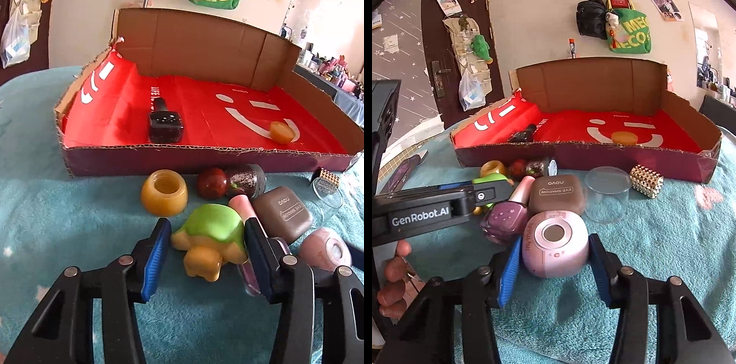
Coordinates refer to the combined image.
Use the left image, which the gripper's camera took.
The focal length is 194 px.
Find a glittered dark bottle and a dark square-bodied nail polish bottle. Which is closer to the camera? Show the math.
Glittered dark bottle: pixel (246, 180), depth ≈ 15.5 cm
Dark square-bodied nail polish bottle: pixel (165, 126), depth ≈ 17.8 cm
Comparison: 15.5 < 17.8
Answer: glittered dark bottle
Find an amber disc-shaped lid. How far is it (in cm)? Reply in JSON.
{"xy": [282, 131], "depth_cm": 23.8}
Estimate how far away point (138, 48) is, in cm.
27.5
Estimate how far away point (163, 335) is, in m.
0.078
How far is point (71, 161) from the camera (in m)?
0.119
